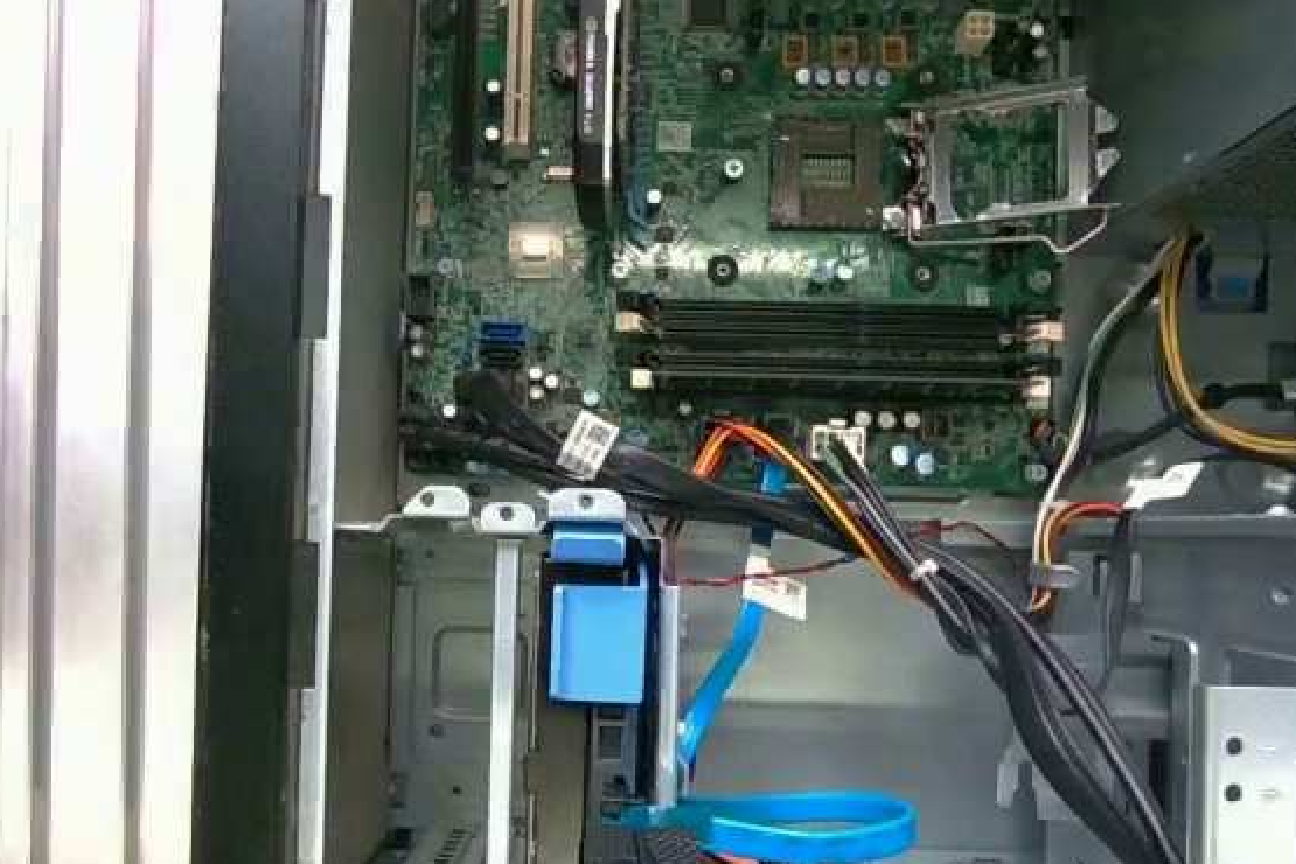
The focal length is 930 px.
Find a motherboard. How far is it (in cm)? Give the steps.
Location: (669, 169)
Opposite edges: (413, 191), (987, 216)
Span in the image = sqrt((987 - 413)**2 + (216 - 191)**2) = 575 px
Real span ~ 21.5 cm
Distance from the camera = focal length * real span / span in the image = 930 * 21.5 / 575 = 34.8 cm
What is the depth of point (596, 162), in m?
0.283
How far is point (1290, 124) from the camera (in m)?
0.243
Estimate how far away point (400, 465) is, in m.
0.350
